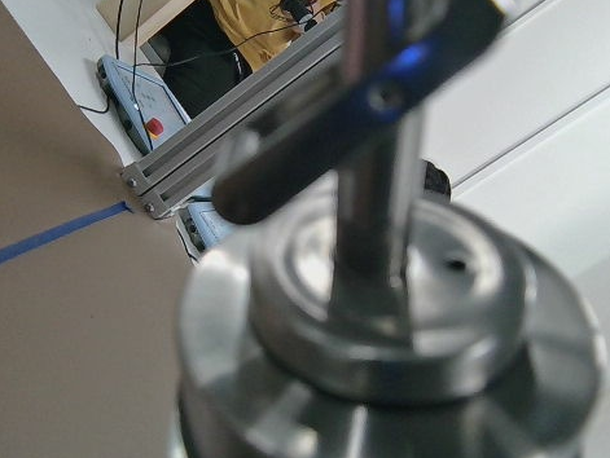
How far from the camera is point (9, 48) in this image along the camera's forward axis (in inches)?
23.84

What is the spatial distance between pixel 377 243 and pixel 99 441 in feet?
1.16

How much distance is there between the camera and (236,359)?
0.384ft

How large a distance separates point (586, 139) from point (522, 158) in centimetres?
24.9

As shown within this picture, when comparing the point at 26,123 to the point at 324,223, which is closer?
the point at 324,223

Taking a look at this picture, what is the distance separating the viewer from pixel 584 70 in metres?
2.34

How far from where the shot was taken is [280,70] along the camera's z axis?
59.0cm

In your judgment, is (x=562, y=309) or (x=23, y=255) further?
(x=23, y=255)

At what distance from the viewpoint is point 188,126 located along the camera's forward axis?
0.62 m

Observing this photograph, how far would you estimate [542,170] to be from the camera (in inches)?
96.13

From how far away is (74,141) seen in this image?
23.93 inches

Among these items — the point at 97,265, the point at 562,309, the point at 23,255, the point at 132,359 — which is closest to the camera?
the point at 562,309

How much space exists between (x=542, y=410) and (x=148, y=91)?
109.9 cm

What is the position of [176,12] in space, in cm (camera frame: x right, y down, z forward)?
(-27.9, -47.2, 128.4)

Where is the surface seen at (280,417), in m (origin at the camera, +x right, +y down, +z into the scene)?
(-0.004, 0.034, 0.108)

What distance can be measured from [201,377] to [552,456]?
2.51 inches

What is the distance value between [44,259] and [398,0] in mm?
429

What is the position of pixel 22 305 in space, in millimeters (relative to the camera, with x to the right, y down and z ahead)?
(-197, 54, 415)

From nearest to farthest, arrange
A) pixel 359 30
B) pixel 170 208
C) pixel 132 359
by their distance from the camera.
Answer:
pixel 359 30
pixel 132 359
pixel 170 208

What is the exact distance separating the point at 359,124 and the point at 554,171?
2.55 meters

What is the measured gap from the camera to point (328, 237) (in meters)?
0.13

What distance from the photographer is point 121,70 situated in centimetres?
105.5

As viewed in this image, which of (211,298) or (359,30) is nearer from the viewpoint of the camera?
(359,30)
